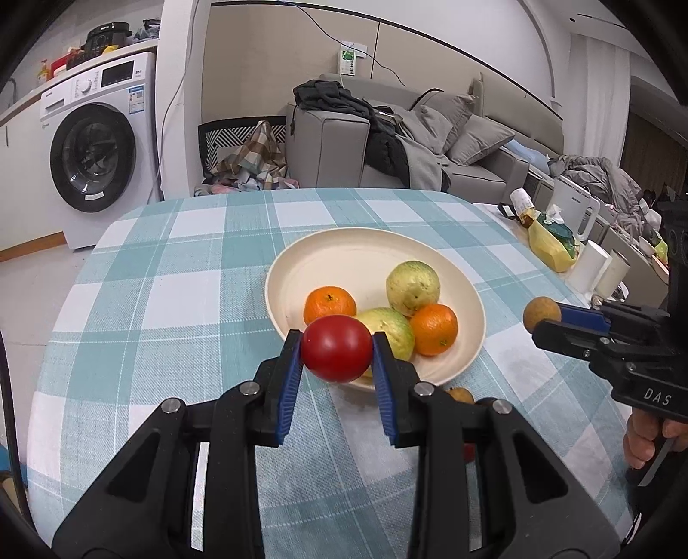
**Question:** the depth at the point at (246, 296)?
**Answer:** Looks like 26.7 cm.

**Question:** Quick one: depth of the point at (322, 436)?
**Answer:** Estimated at 16.7 cm.

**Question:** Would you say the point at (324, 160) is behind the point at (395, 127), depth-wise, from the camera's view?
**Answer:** no

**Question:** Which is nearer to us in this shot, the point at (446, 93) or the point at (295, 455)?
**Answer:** The point at (295, 455) is closer to the camera.

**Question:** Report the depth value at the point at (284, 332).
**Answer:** 21.5 cm, roughly.

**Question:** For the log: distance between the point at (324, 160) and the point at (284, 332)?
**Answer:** approx 95.1 cm

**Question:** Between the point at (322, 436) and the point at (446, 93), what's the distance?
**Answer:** Roughly 220.5 cm in a straight line.

